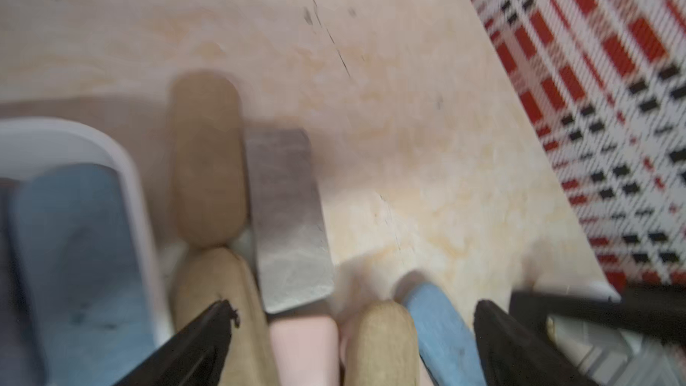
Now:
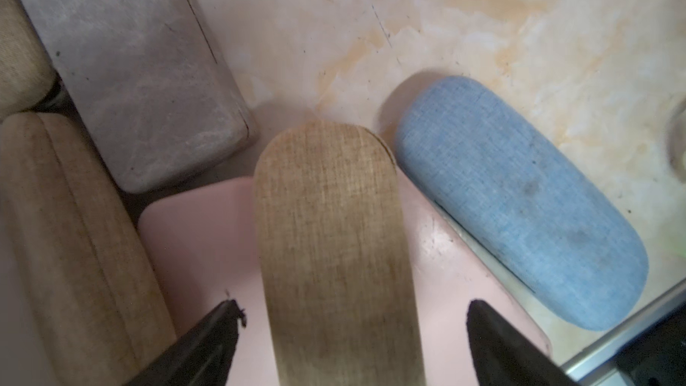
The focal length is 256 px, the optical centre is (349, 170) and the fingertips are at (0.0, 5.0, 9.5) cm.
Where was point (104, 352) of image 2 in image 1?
out of view
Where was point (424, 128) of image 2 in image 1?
[419, 307]
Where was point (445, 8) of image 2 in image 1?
[425, 242]
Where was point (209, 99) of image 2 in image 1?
[328, 269]
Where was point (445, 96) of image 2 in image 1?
[428, 293]
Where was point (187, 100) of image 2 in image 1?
[317, 266]
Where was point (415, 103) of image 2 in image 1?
[414, 292]
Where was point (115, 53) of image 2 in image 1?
[289, 231]
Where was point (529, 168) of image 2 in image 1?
[461, 341]
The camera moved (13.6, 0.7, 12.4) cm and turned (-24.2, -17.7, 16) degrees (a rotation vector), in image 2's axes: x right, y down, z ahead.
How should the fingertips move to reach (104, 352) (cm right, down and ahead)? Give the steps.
Match in image 1: out of view, so can't triangulate
Estimated depth: about 9.9 cm
Right of the camera: about -9.5 cm
Down from the camera: about 6.6 cm
From the fingertips = (right, down, depth) - fingertips = (-9.5, 6.6, 9.9) - (0.0, 5.0, 9.5) = (-9.5, 1.6, 0.4) cm
Between the fingers? no
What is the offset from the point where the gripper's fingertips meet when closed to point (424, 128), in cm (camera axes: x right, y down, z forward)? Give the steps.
Match in image 1: (419, 307)
Lens distortion: small
Corrected for the turn = (419, 307) rotated by (24.2, 17.7, -16) degrees = (524, 163)
Parallax in x = 524 - 424 = 100 px
Pixels from centre = 524 - 349 = 175 px
Depth = (focal length * move right - pixels from centre * move ahead) / parallax = (256 * 13.6 - 175 * 12.4) / 100 = (3481.6 - 2170) / 100 = 1311.6 / 100 = 13.1 cm
Right of the camera: about 3.8 cm
Down from the camera: about -2.0 cm
From the fingertips = (right, down, depth) - fingertips = (3.8, -2.0, 13.1) - (0.0, 5.0, 9.5) = (3.8, -7.0, 3.6) cm
Between the fingers? no
